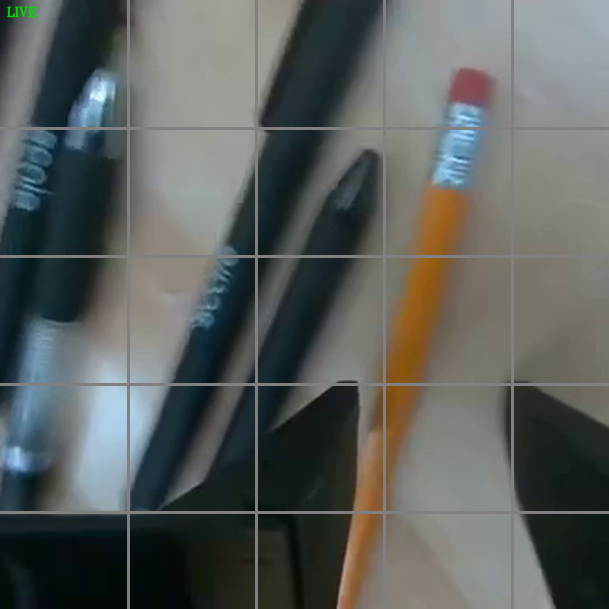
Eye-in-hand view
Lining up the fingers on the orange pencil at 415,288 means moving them 0 cm left and 2 cm up.
